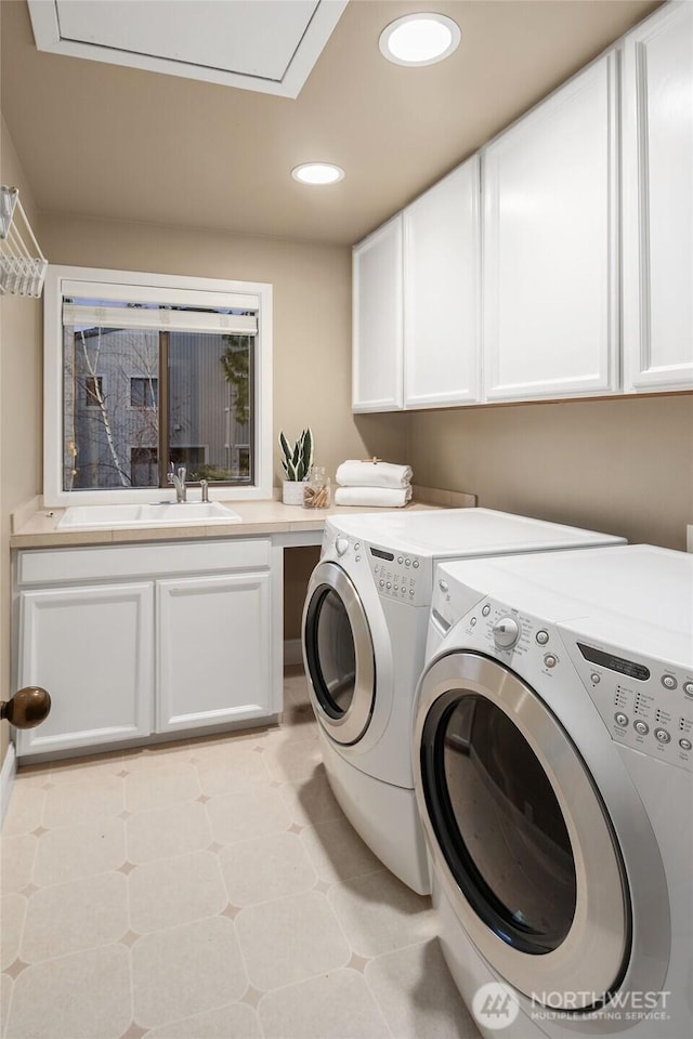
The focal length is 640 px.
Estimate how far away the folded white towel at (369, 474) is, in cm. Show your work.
Edges: (335, 473), (412, 476)
Physical span ≈ 37.1 cm
Span in the image = √((412 − 335)² + (476 − 473)²) = 77 px
Depth = focal length × physical span / span in the image = 640 × 37.1 / 77 = 308.4 cm
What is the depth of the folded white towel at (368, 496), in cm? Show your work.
Edges: (334, 498), (411, 496)
Physical span ≈ 36.8 cm
Span in the image = √((411 − 334)² + (498 − 496)²) = 77 px
Depth = focal length × physical span / span in the image = 640 × 36.8 / 77 = 305.9 cm
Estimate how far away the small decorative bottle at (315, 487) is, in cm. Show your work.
Edges: (318, 466), (316, 509)
Physical span ≈ 20.2 cm
Span in the image = √((318 − 316)² + (509 − 466)²) = 43 px
Depth = focal length × physical span / span in the image = 640 × 20.2 / 43 = 300.7 cm
